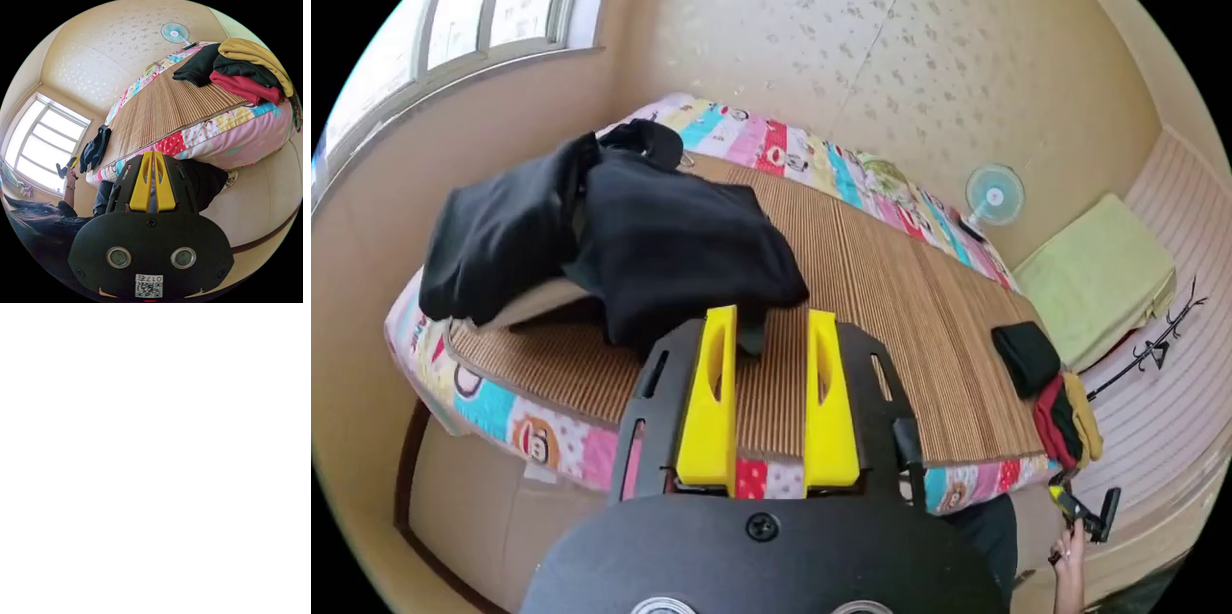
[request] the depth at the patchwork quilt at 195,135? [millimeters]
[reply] 245
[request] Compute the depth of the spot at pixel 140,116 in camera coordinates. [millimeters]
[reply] 559
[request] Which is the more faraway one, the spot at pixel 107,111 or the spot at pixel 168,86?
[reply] spot at pixel 107,111
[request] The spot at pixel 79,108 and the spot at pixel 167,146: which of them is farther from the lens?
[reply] spot at pixel 79,108
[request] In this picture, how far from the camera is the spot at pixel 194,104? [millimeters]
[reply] 281
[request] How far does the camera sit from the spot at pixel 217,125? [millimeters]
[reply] 201
